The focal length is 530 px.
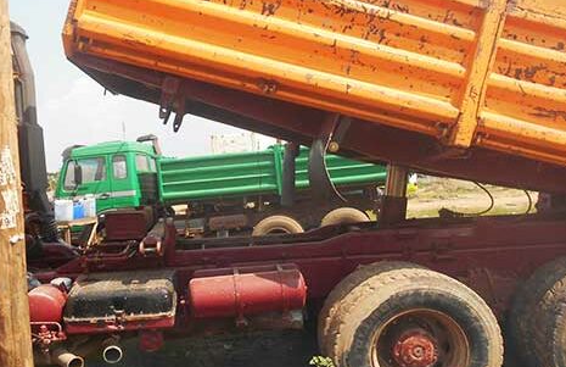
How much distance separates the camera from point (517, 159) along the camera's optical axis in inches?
163

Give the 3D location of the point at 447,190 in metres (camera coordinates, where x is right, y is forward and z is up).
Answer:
(7.86, 25.71, -0.33)

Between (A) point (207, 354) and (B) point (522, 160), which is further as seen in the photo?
(A) point (207, 354)

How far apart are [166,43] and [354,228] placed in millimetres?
2263

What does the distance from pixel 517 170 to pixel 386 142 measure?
1.06 m

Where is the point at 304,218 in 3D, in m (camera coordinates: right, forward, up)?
(0.45, 11.03, -0.72)

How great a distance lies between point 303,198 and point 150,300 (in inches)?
304

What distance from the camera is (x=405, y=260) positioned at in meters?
4.20

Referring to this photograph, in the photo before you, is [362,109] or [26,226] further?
[26,226]

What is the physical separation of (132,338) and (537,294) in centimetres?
300

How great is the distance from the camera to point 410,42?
3395 mm

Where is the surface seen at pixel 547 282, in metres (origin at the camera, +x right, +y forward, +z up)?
(1.92, 3.96, -0.72)

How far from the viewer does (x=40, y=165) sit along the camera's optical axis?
4.65 meters

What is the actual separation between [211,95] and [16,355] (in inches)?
77.0

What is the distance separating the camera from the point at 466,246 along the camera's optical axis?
428 centimetres

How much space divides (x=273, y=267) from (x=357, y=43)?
1.69 metres

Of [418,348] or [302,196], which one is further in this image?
[302,196]

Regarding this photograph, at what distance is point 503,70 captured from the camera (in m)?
3.48

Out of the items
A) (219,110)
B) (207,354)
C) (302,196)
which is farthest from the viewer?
(302,196)

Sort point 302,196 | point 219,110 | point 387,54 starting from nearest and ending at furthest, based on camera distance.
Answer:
point 387,54
point 219,110
point 302,196

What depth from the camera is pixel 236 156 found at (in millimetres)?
11375

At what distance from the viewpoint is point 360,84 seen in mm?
3331

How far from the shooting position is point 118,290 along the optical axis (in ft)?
11.7
